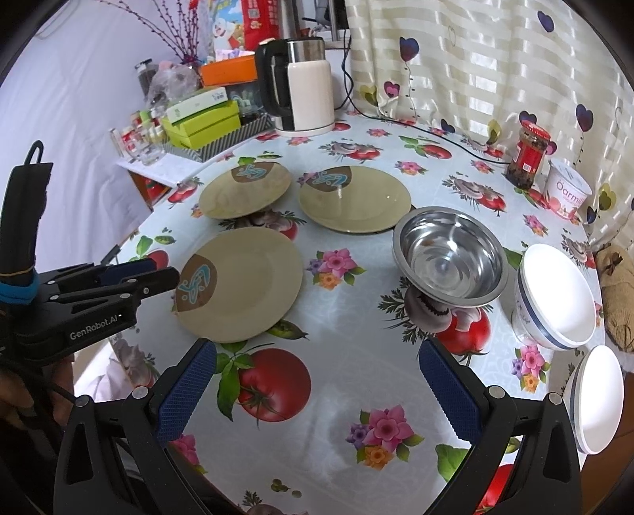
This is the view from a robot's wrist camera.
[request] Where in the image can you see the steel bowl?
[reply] <451, 257>
